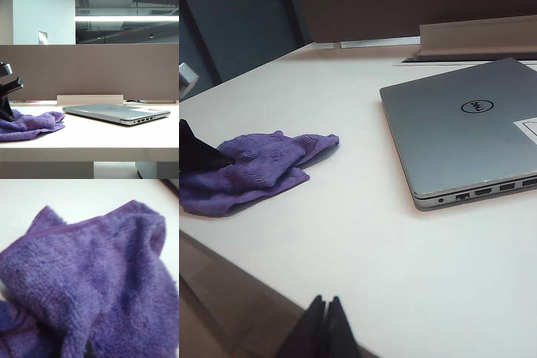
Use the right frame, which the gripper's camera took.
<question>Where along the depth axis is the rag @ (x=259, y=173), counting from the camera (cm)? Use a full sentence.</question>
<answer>Measured from the camera, the rag @ (x=259, y=173) is 41.6 cm away.</answer>
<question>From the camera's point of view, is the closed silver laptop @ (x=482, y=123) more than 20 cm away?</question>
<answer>Yes</answer>
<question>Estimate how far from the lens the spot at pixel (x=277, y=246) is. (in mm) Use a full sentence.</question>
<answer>The spot at pixel (x=277, y=246) is at a depth of 335 mm.</answer>
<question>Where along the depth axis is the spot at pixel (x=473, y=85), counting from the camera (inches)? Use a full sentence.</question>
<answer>The estimated depth of the spot at pixel (x=473, y=85) from the camera is 20.0 in.</answer>
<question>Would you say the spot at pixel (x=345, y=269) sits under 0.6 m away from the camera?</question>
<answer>Yes</answer>
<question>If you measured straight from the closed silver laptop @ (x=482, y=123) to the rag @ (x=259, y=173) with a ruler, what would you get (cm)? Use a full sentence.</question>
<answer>The estimated distance from the rag @ (x=259, y=173) to the closed silver laptop @ (x=482, y=123) is 27.6 cm.</answer>
